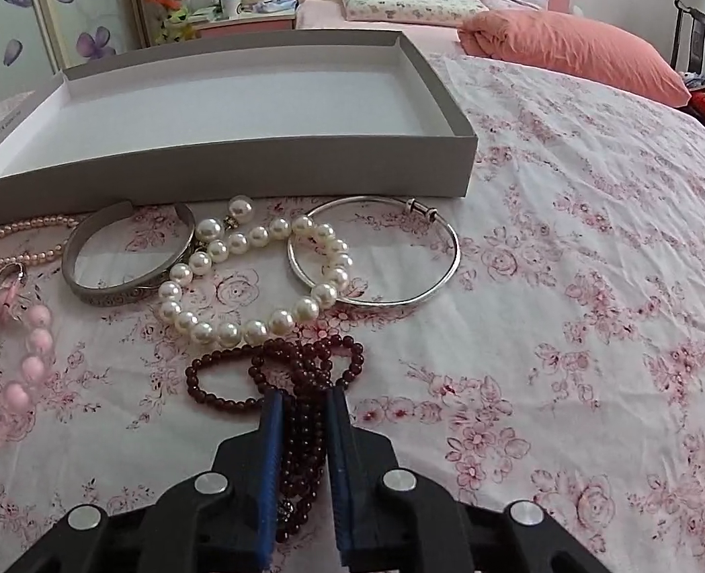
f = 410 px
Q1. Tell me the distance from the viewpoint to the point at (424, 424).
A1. Approx. 12.6 centimetres.

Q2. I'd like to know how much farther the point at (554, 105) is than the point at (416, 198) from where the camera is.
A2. Approx. 10.6 centimetres.

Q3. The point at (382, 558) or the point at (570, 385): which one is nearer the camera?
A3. The point at (382, 558).

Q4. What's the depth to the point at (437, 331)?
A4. Approx. 15.0 centimetres.

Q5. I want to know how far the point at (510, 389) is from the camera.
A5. Approx. 13.5 centimetres.

